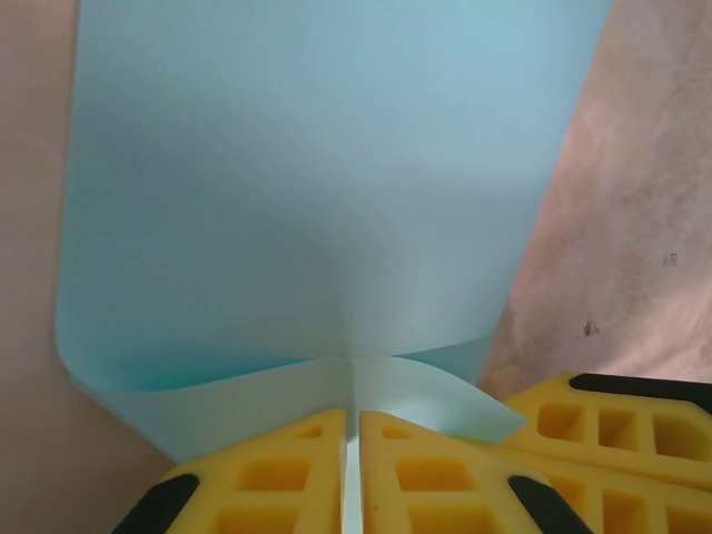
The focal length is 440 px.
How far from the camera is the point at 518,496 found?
58 mm

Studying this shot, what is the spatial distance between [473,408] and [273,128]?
7.5cm

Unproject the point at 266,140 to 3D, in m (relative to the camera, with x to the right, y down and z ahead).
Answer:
(-0.012, -0.020, 0.066)

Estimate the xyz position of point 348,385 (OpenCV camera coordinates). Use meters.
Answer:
(0.000, 0.024, 0.091)

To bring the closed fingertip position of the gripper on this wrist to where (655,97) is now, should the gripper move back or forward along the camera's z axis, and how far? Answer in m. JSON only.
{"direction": "forward", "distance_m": 0.033}

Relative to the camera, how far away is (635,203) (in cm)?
14.0

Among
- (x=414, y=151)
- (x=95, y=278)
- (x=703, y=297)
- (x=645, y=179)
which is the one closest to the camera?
(x=95, y=278)

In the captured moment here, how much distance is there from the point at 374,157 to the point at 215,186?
0.029m

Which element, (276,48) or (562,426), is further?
(562,426)

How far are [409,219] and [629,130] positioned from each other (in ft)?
0.273

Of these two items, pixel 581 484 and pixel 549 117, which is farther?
pixel 549 117

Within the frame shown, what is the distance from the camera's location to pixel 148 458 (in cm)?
7.2

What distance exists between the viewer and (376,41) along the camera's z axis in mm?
71

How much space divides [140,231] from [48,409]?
0.028m

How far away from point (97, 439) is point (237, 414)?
2.2cm

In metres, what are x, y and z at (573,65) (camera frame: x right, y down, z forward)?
(0.053, -0.048, 0.101)

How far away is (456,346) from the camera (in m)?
0.110

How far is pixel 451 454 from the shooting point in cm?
7.0

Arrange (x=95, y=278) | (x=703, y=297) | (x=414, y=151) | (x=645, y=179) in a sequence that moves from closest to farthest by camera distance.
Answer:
(x=95, y=278) < (x=414, y=151) < (x=645, y=179) < (x=703, y=297)

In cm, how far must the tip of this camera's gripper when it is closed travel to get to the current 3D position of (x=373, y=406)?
0.7

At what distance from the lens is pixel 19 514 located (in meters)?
0.063

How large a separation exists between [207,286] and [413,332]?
0.049 m

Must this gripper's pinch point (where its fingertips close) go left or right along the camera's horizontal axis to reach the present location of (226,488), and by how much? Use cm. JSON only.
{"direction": "left", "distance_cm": 1.8}

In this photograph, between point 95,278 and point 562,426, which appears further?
point 562,426

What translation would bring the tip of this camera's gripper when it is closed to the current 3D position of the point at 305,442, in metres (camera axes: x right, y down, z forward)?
(-0.008, -0.005, -0.020)

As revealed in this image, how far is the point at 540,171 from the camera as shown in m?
0.107

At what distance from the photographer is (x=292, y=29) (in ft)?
0.207
